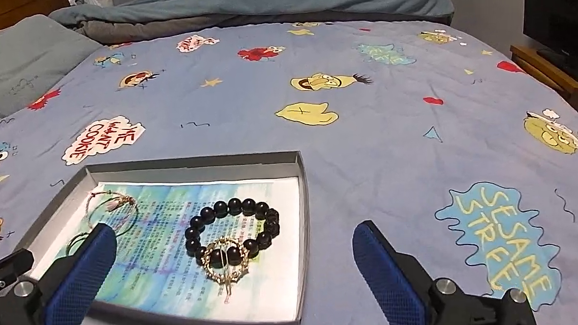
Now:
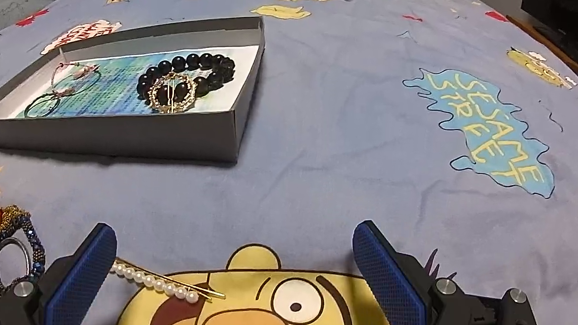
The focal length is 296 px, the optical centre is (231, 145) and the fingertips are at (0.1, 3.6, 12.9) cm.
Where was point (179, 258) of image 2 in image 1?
out of view
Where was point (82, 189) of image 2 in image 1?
out of view
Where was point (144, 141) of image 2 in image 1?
out of view
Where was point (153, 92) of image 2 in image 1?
[206, 257]
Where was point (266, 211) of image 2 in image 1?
out of view
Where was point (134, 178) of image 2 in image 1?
out of view
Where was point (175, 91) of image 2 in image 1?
[228, 257]
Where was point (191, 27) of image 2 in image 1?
[226, 160]
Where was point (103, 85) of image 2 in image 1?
[144, 227]
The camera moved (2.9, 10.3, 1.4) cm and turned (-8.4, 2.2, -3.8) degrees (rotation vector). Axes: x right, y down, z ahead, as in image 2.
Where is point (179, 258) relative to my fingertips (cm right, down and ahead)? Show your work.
Match in image 1: out of view, so can't triangulate
Depth ≈ 13.6 cm
Right of the camera ≈ -2.5 cm
Down from the camera ≈ 5.5 cm
From the fingertips = (right, down, depth) − fingertips = (-2.5, 5.5, 13.6) − (0.1, 3.6, 12.9) = (-2.6, 1.9, 0.7) cm
Between the fingers? no
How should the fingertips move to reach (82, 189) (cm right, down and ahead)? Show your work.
Match in image 1: out of view, so can't triangulate
Depth ≈ 17.4 cm
Right of the camera ≈ -9.7 cm
Down from the camera ≈ 2.8 cm
From the fingertips = (right, down, depth) − fingertips = (-9.7, 2.8, 17.4) − (0.1, 3.6, 12.9) = (-9.8, -0.8, 4.5) cm
Between the fingers? no
